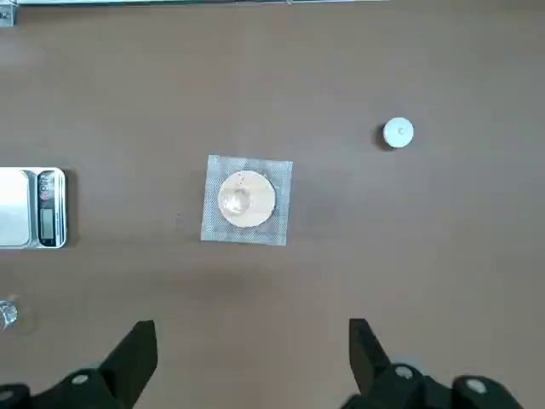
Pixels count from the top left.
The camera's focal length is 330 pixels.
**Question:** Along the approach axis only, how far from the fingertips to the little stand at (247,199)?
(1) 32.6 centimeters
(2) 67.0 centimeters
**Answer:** 1

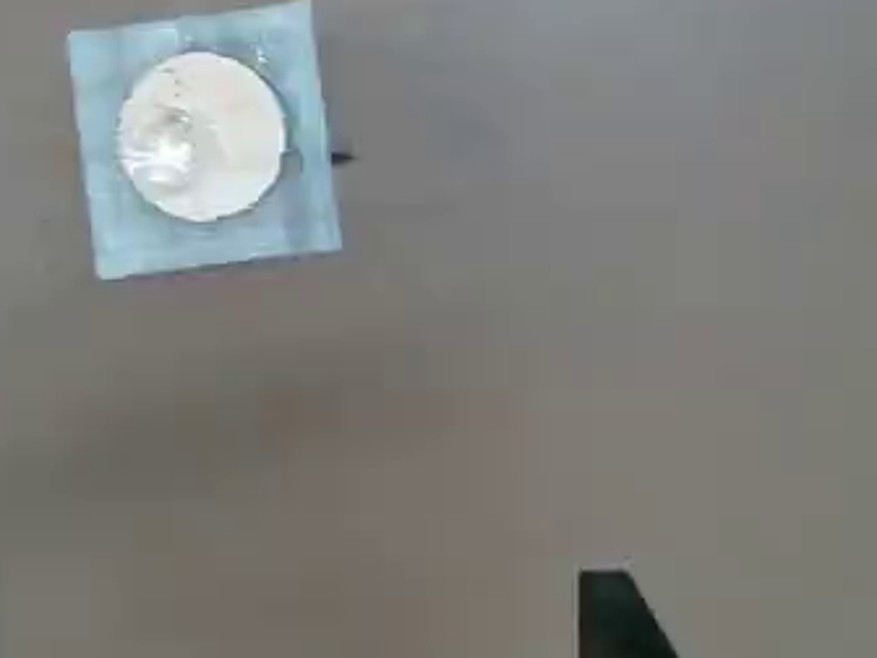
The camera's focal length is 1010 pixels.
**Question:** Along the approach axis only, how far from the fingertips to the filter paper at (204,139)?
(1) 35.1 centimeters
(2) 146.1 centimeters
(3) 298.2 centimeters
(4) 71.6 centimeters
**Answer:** 1

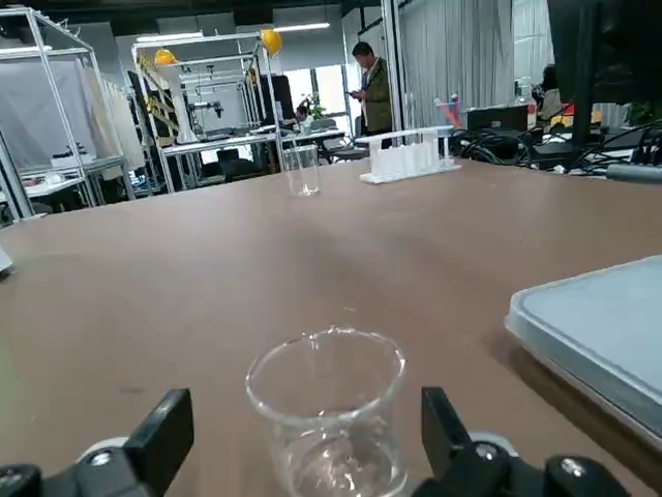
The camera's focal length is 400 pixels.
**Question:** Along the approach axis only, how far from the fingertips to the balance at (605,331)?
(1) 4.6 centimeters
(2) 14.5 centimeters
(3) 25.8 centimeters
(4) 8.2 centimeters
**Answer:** 1

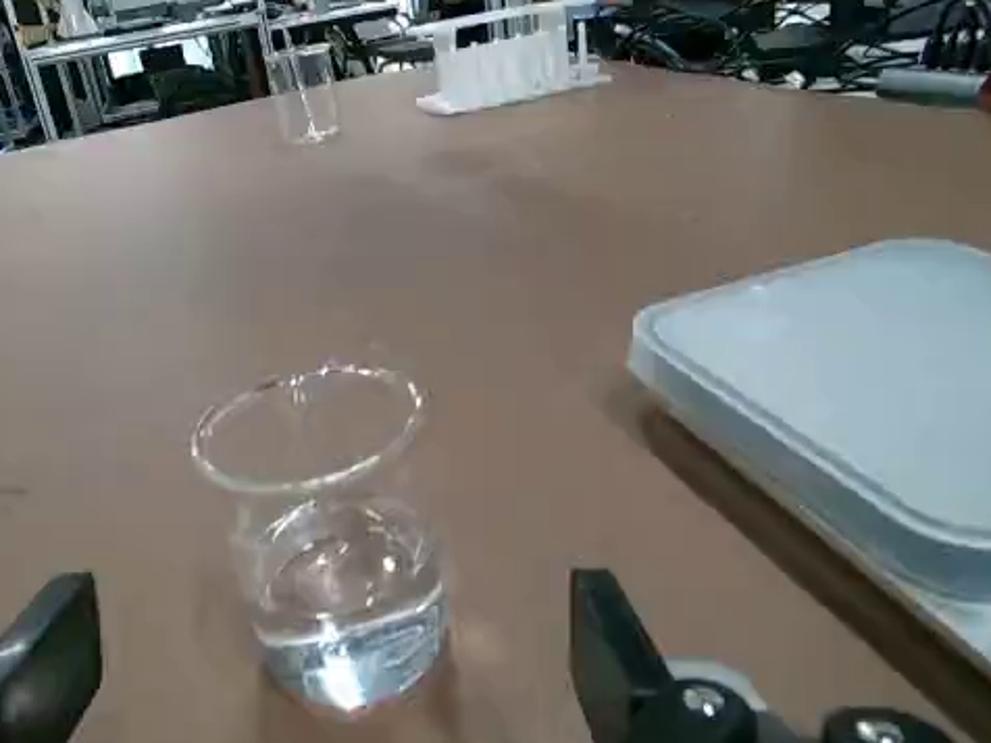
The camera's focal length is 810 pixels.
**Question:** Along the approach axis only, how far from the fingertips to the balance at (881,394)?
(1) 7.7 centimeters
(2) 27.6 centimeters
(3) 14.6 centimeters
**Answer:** 1

